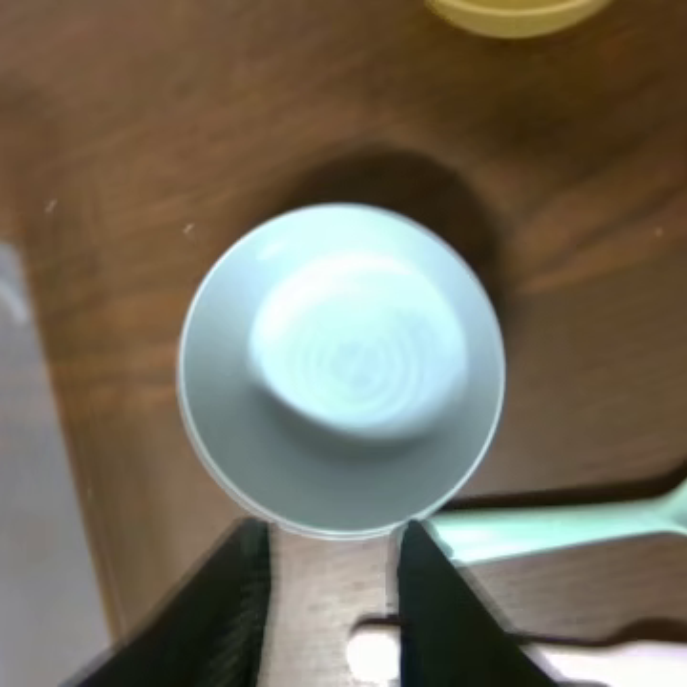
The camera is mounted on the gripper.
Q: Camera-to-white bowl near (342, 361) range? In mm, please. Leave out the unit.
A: 268
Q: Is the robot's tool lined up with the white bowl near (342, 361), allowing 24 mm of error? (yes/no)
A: no
